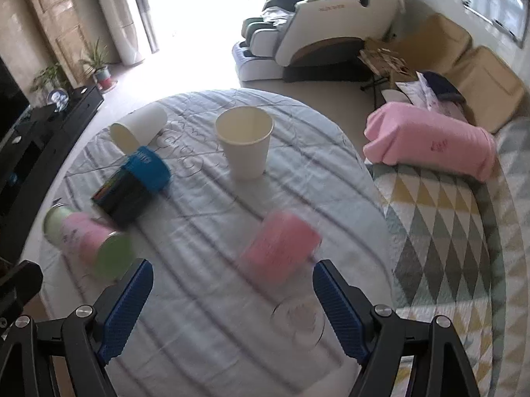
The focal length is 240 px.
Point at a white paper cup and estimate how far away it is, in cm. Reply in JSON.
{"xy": [245, 146], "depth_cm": 27.0}
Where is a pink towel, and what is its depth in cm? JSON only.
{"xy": [430, 146], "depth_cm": 60.8}
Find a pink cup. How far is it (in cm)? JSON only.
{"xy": [280, 246], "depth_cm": 22.8}
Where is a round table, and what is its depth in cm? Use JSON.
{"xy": [197, 307], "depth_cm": 25.3}
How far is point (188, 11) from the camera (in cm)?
225.0
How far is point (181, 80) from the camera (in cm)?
184.0
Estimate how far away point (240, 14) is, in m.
2.168
